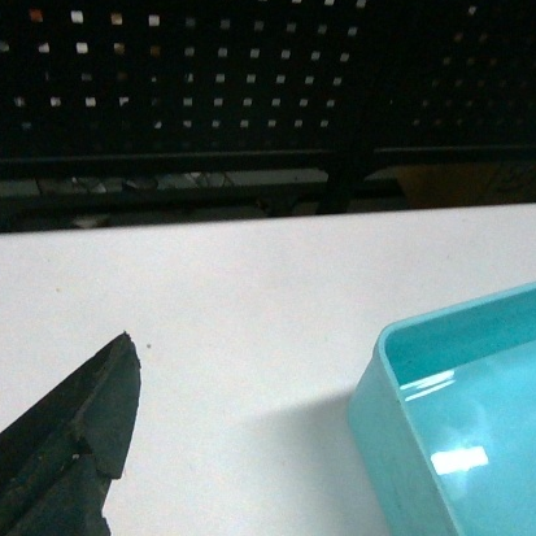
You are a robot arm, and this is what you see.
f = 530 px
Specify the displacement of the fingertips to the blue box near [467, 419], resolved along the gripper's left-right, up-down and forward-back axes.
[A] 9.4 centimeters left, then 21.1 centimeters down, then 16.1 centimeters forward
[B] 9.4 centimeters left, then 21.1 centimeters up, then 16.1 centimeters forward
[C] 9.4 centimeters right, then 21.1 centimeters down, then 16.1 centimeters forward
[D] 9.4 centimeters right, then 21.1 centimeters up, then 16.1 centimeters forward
[C] 9.4 centimeters right, then 21.1 centimeters down, then 16.1 centimeters forward
